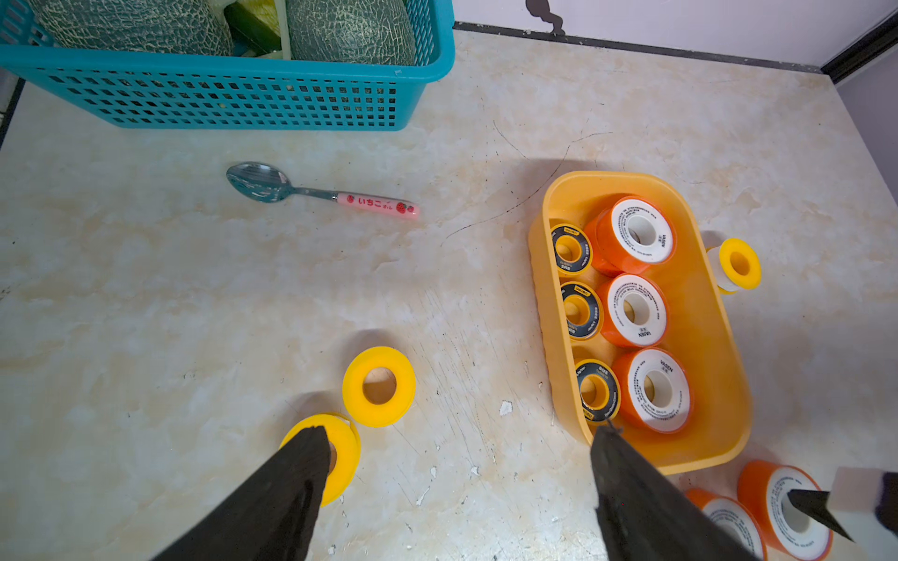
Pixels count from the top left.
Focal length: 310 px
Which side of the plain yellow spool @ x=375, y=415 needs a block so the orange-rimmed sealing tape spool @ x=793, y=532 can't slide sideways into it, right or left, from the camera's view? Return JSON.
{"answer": "right"}
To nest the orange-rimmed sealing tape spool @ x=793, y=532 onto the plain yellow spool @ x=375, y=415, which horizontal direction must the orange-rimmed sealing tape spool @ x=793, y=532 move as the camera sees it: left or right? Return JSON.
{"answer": "left"}
